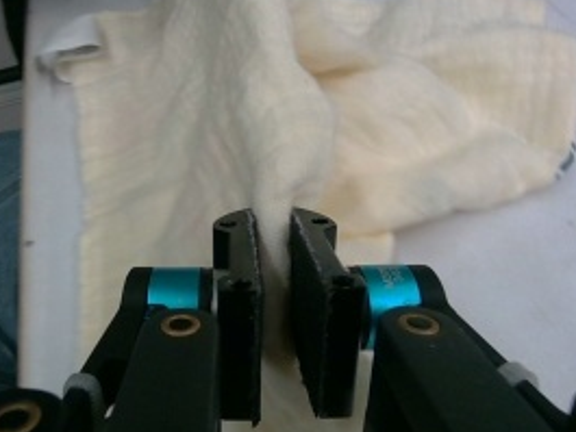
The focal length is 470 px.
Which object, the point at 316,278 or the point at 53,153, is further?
the point at 53,153

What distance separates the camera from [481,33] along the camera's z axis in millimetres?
205

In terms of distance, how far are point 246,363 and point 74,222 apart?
0.457 ft

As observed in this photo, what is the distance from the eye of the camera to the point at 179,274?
0.086m

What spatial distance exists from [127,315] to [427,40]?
187mm

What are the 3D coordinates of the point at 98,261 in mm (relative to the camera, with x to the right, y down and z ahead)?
(-74, 18, 176)

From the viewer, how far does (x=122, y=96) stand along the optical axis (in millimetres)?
231

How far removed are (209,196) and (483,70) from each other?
0.119 m

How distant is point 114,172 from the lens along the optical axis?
202 millimetres

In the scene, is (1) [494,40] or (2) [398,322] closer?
(2) [398,322]

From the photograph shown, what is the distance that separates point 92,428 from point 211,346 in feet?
0.061

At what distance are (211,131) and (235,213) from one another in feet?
0.269

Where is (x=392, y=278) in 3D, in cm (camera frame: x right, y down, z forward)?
(1.8, 1.1, 8.7)

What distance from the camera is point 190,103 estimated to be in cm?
20.7

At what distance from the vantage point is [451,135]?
189 millimetres

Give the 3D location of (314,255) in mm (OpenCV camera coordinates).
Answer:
(5, 7, 89)

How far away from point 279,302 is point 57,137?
171 millimetres

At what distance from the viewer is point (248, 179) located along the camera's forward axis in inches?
6.09

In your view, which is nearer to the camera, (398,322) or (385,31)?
(398,322)

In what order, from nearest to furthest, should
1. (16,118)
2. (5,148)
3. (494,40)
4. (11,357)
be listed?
(494,40) < (11,357) < (5,148) < (16,118)

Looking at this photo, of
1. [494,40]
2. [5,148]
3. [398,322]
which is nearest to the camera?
[398,322]

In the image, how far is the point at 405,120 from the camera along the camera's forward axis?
18.8 centimetres

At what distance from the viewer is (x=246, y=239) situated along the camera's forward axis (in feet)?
0.311
